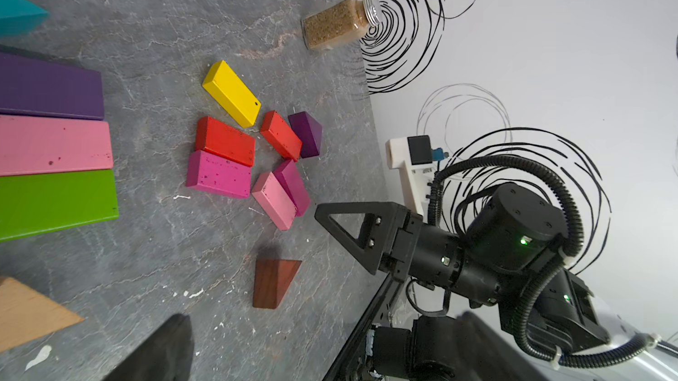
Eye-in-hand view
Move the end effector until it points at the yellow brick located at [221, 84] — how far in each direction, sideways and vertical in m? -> 0.092 m left, 0.012 m up
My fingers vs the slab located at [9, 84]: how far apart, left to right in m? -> 0.159 m left
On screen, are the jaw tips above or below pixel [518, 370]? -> above
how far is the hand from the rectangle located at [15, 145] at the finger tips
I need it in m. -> 0.174 m
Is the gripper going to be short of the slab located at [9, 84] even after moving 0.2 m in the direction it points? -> no
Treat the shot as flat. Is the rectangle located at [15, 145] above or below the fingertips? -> above
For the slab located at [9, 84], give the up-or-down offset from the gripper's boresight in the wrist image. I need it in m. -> 0.047 m up
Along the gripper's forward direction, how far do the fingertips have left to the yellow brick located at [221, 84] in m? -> 0.221 m
